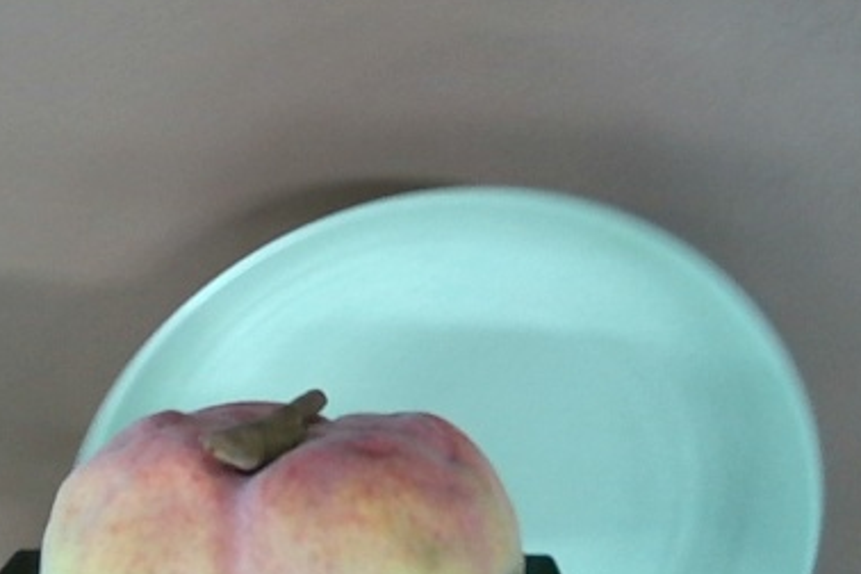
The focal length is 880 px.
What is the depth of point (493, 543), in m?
0.122
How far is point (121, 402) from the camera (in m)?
0.247
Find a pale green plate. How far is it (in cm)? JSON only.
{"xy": [629, 395], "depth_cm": 27.6}
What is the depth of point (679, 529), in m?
0.288
